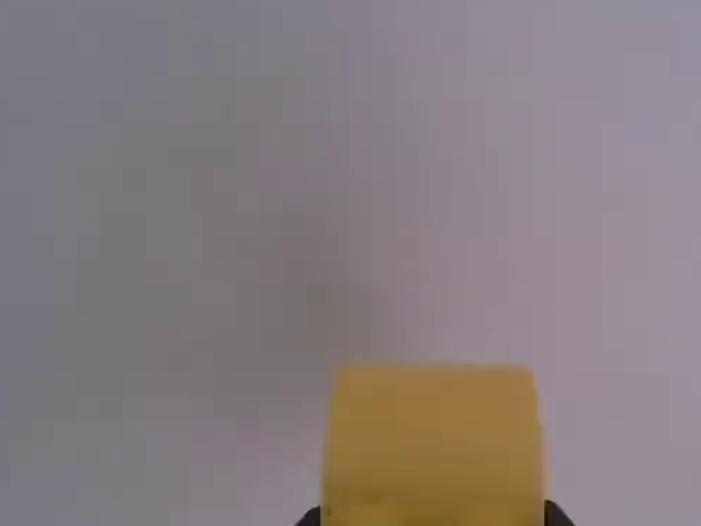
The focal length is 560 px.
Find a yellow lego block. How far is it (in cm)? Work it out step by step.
Pixel: (433, 506)
Edges: (322, 517), (543, 517)
Span in pixels = 543 - 322 = 221 px
Actual span ~ 3.2 cm
Distance = focal length * actual span / span in pixels = 560 * 3.2 / 221 = 8.1 cm
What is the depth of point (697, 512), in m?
0.216
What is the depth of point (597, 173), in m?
0.188
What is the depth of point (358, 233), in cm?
17.4
